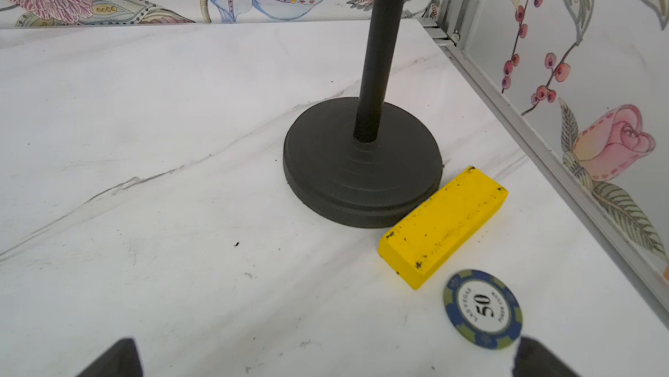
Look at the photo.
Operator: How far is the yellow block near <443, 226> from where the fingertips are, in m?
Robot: 0.146 metres in a straight line.
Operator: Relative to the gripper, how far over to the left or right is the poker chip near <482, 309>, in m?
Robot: Looks like 0.082 metres to the right.
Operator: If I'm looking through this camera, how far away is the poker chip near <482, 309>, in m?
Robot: It's roughly 0.202 metres from the lens.
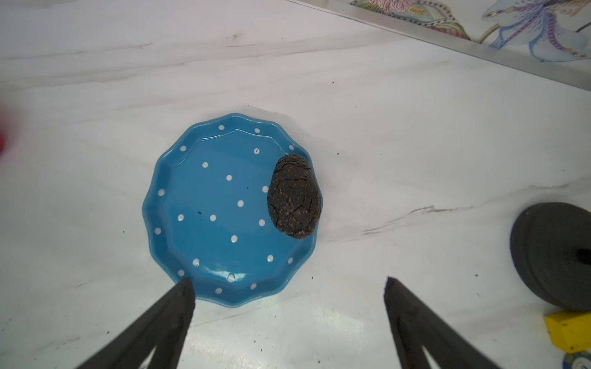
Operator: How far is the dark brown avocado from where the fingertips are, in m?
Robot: 0.099 metres in a straight line.
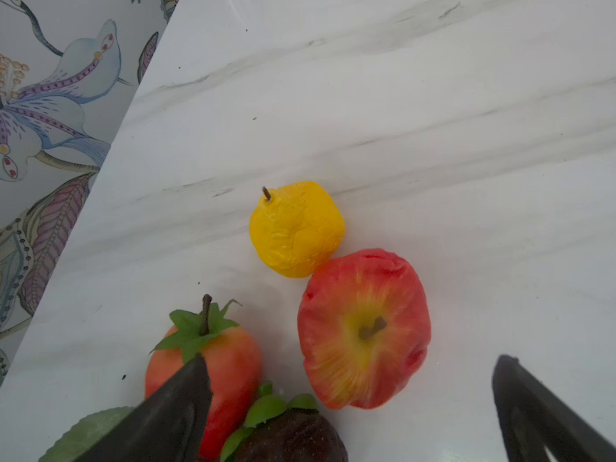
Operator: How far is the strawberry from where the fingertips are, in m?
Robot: 0.093 metres in a straight line.
